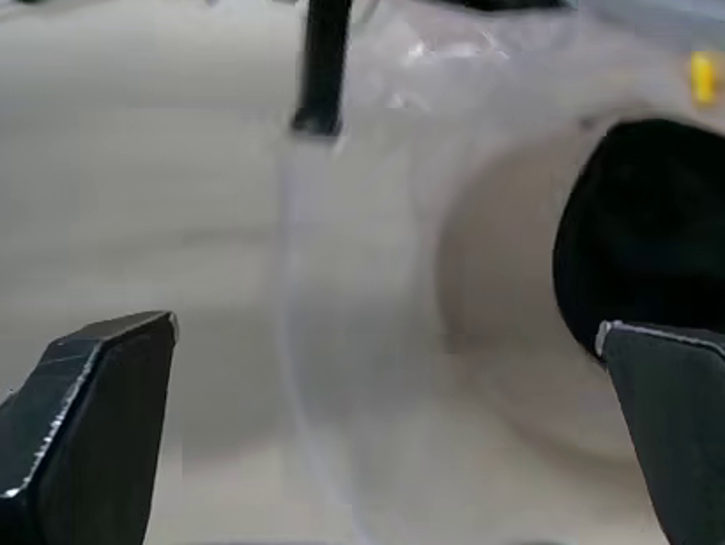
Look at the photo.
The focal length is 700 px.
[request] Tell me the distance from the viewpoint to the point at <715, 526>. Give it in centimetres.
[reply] It's roughly 7.6 centimetres from the lens.
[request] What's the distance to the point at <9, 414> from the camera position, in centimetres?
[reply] 6.5 centimetres from the camera.
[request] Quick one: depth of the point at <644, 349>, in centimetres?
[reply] Depth: 9.4 centimetres.
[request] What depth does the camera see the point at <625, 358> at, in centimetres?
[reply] 10.0 centimetres from the camera.
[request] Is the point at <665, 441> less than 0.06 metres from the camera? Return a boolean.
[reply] False
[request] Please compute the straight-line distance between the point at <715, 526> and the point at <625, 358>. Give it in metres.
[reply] About 0.029 metres apart.
